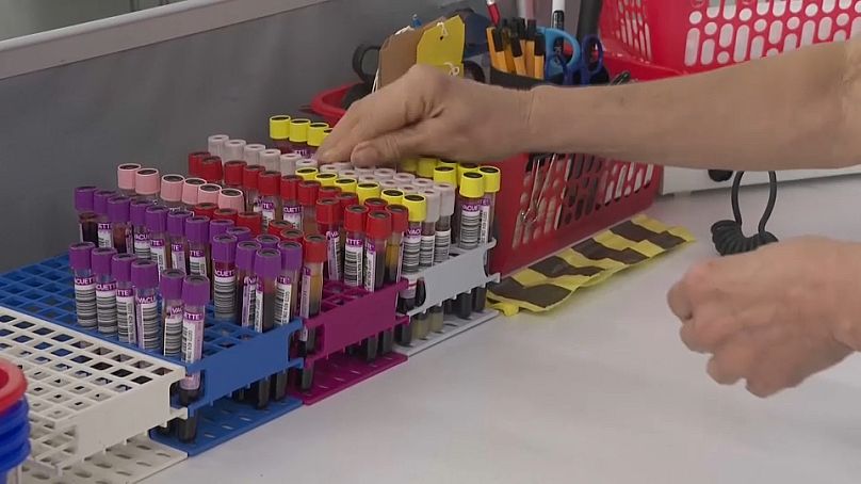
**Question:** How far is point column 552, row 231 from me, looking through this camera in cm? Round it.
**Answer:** Maybe 150 cm.

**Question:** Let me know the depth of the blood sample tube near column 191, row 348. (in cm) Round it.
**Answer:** 114 cm or so.

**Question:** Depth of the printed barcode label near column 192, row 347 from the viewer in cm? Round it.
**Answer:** I'd estimate 114 cm.

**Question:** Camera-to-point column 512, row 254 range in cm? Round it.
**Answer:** It's roughly 144 cm from the lens.

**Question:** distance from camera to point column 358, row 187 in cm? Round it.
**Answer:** It's about 129 cm away.

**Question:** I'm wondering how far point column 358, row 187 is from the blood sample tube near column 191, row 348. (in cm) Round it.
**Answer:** About 21 cm, straight-line.

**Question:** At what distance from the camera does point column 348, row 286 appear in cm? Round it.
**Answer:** Roughly 127 cm from the viewpoint.

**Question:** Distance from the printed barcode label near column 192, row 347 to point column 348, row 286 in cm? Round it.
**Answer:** I get 16 cm.

